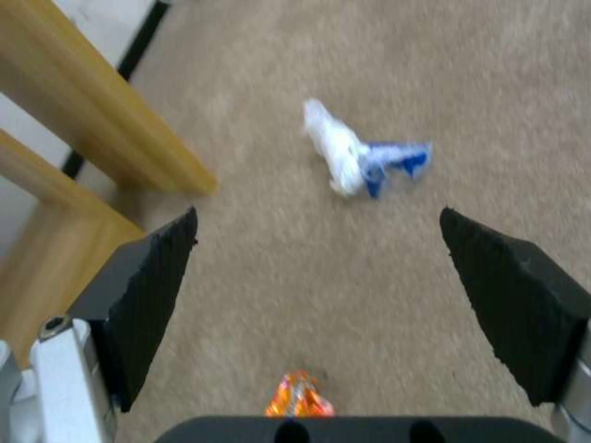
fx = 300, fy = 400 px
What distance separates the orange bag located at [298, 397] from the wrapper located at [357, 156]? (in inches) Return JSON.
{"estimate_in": 8.7}
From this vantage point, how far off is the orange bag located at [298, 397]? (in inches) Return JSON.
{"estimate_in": 12.0}
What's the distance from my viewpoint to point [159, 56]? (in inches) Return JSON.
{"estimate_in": 40.9}
